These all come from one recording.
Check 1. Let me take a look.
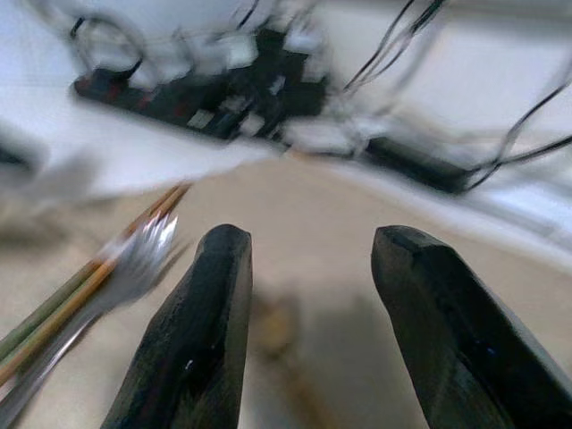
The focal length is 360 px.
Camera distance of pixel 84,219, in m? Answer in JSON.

{"value_m": 0.251}

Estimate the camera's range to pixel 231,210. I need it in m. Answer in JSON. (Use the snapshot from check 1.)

{"value_m": 0.302}

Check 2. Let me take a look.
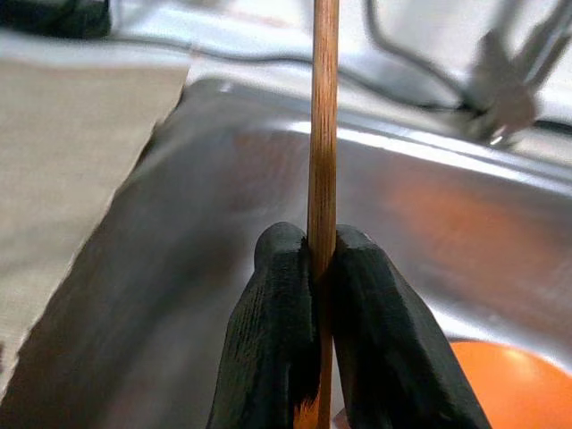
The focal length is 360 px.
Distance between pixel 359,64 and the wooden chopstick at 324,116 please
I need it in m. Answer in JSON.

{"value_m": 0.281}

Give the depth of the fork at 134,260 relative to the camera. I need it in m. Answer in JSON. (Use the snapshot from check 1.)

{"value_m": 0.224}

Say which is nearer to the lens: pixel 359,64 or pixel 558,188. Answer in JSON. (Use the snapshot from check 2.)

{"value": "pixel 558,188"}

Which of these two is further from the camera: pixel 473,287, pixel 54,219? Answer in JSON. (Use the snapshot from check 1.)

{"value": "pixel 54,219"}

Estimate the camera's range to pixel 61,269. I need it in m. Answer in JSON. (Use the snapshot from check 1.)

{"value_m": 0.207}

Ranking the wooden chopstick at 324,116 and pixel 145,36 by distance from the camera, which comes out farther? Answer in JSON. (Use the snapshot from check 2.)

{"value": "pixel 145,36"}

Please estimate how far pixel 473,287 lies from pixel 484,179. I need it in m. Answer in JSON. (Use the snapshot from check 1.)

{"value_m": 0.399}

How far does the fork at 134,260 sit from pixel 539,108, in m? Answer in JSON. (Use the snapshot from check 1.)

{"value_m": 0.407}

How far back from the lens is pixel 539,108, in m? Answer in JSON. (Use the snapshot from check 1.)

{"value_m": 0.365}

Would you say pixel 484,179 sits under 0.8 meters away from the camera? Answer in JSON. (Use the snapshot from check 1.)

{"value": true}

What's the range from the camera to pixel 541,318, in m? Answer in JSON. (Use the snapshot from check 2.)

{"value_m": 0.319}

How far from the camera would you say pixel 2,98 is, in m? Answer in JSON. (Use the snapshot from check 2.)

{"value_m": 0.231}

